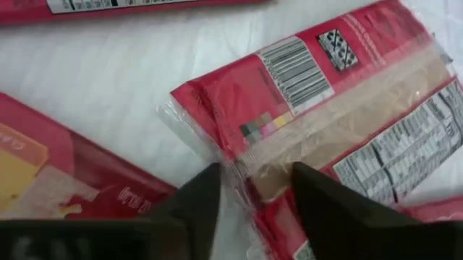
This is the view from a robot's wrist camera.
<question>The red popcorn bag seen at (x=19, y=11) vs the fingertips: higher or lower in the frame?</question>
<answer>The red popcorn bag seen at (x=19, y=11) is higher in the frame.</answer>
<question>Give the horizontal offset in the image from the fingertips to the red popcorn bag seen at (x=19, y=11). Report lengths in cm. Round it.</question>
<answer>About 10 centimetres to the left.</answer>
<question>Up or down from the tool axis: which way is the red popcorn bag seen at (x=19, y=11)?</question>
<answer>It's up.</answer>
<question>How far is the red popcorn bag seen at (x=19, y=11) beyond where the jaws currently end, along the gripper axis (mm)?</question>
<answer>Around 9 millimetres to go.</answer>
